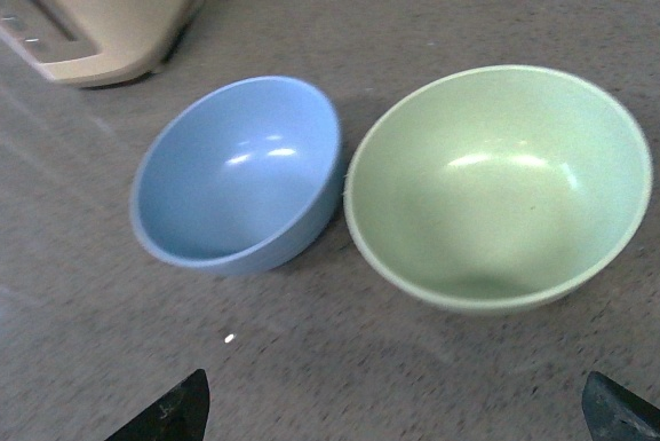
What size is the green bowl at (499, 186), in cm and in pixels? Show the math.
Actual size ≈ 13.2 cm
Opposite edges: (346, 189), (650, 189)
Size in pixels = 650 − 346 = 304 px
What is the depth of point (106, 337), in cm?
31.0
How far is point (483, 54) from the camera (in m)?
0.315
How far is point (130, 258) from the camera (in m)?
0.334
